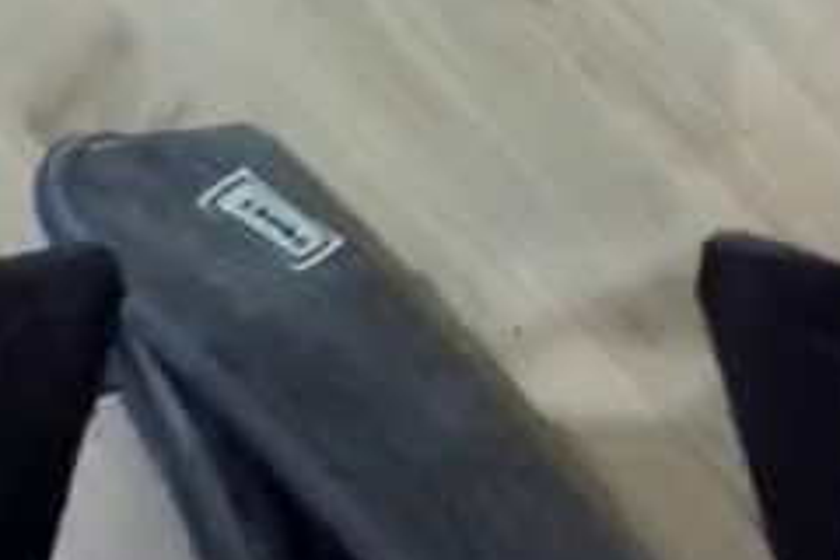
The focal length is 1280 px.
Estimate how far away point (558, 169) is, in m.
0.38
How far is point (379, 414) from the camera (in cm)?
30.2
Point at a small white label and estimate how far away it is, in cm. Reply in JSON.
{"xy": [239, 197], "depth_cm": 35.0}
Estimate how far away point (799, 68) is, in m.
0.37
